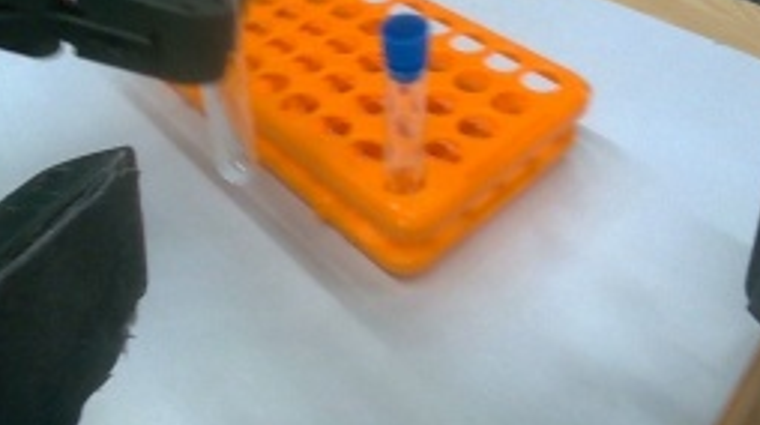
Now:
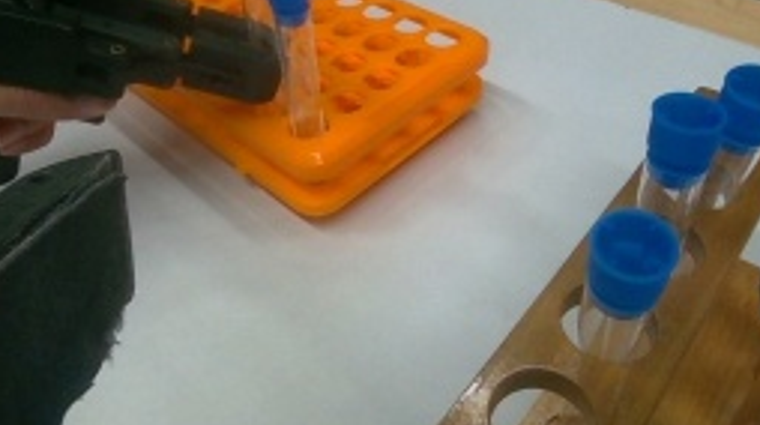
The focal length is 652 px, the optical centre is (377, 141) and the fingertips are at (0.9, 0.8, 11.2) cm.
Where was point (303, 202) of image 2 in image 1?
[390, 257]
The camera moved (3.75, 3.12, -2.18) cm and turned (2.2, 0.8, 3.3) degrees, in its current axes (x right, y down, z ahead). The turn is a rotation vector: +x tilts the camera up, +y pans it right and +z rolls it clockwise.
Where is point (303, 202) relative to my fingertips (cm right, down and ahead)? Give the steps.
Same point in image 1: (390, 257)
Lens distortion: small
Corrected for the turn = (390, 257) rotated by (-2.2, -0.8, -3.3) degrees = (388, 282)
Shift in x = 388 - 303 = 85 px
Pixels from centre = 388 - 377 = 11 px
Depth = (focal length × move right - pixels from centre × move ahead) / shift = (652 × 3.75 - 11 × (-2.18)) / 85 = (2445 - (-23.98)) / 85 = 2468.98 / 85 = 29.0 cm
Right of the camera = (x - centre x) × depth / focal length = (303 - 377) × 29.0 / 652 = -3.3 cm
Down from the camera = (y - centre y) × depth / focal length = (202 - 141) × 29.0 / 652 = 2.7 cm
From the fingertips = (right, down, depth) - fingertips = (-3.3, 2.7, 29.0) - (0.9, 0.8, 11.2) = (-4.2, 1.9, 17.8) cm
Between the fingers? no
